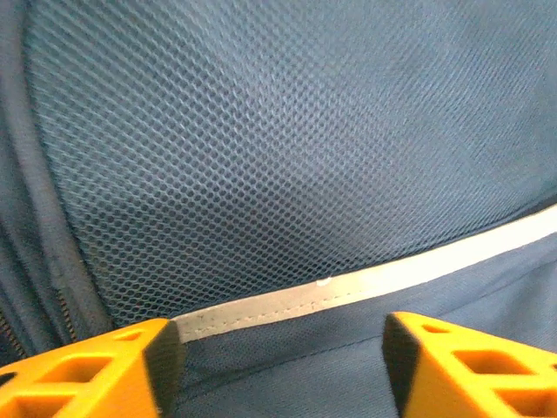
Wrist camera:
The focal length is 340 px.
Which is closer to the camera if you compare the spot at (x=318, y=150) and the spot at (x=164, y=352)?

the spot at (x=164, y=352)

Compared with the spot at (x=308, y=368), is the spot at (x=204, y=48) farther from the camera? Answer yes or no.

no

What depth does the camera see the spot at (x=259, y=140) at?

105 mm

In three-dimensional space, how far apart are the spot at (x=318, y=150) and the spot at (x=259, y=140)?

21 mm

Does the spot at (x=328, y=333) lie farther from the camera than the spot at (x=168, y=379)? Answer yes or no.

yes

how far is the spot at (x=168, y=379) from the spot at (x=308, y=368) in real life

68 mm

